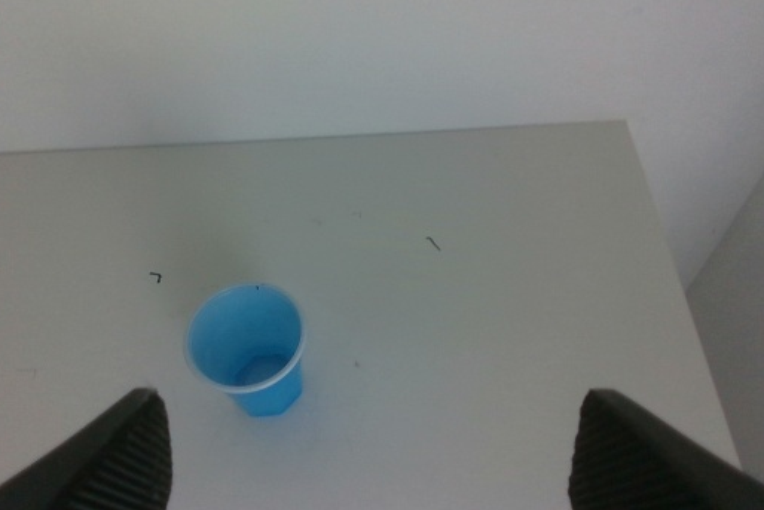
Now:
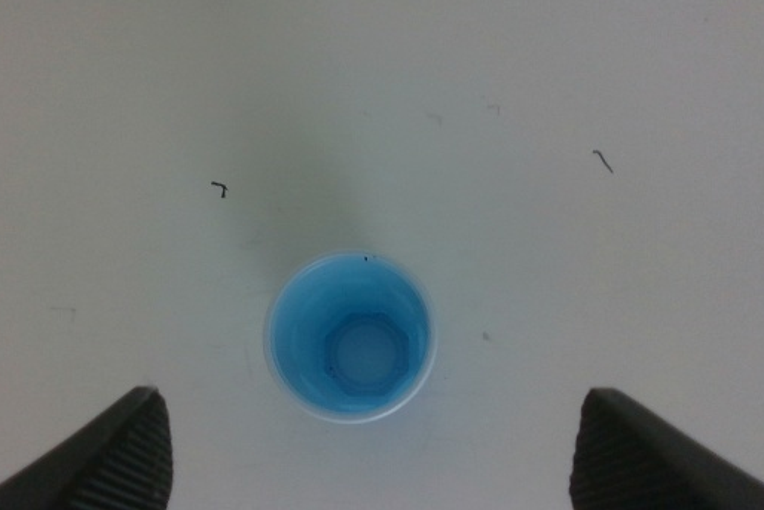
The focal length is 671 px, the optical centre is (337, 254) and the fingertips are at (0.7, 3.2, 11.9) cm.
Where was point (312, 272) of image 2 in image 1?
[221, 299]
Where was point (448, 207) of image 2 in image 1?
[326, 279]
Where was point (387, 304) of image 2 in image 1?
[280, 341]
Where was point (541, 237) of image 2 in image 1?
[395, 295]
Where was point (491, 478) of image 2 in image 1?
[370, 467]
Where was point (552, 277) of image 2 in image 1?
[405, 321]
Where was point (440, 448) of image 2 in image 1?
[327, 447]
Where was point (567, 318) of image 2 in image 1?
[420, 349]
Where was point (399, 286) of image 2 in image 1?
[284, 311]
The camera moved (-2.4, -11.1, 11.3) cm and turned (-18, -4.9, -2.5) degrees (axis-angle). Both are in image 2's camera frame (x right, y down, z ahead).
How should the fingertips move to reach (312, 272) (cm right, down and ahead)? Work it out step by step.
Same point in image 1: (221, 299)
Lens distortion: small
Without the rotation = (221, 299) rotated by (18, 4.9, 2.5) degrees = (280, 81)
Shift in y = 81 - 272 = -191 px
Pixels from centre = 81 - 254 = -173 px
Depth = (focal length × move down - pixels from centre × move ahead) / shift = (671 × (-11.1) - (-173) × 11.3) / (-191) = (-7448.1 - (-1954.9)) / (-191) = -5493.2 / (-191) = 28.8 cm
Right of the camera = (x - centre x) × depth / focal length = (312 - 337) × 28.8 / 671 = -1.1 cm
Down from the camera = (y - centre y) × depth / focal length = (272 - 254) × 28.8 / 671 = 0.8 cm
Offset = (right, down, depth) - fingertips = (-1.1, 0.8, 28.8) - (0.7, 3.2, 11.9) = (-1.8, -2.4, 16.9) cm
Is that point where the fingertips would close? no
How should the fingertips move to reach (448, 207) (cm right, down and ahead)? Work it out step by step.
Same point in image 1: (326, 279)
Lens distortion: small
Without the rotation = (326, 279) rotated by (18, 4.9, 2.5) degrees = (388, 64)
Shift in y = 64 - 207 = -143 px
Pixels from centre = 64 - 254 = -190 px
Depth = (focal length × move down - pixels from centre × move ahead) / shift = (671 × (-11.1) - (-190) × 11.3) / (-143) = (-7448.1 - (-2147)) / (-143) = -5301.1 / (-143) = 37.1 cm
Right of the camera = (x - centre x) × depth / focal length = (448 - 337) × 37.1 / 671 = 6.1 cm
Down from the camera = (y - centre y) × depth / focal length = (207 - 254) × 37.1 / 671 = -2.6 cm
Offset = (right, down, depth) - fingertips = (6.1, -2.6, 37.1) - (0.7, 3.2, 11.9) = (5.4, -5.8, 25.2) cm
Is that point where the fingertips would close? no
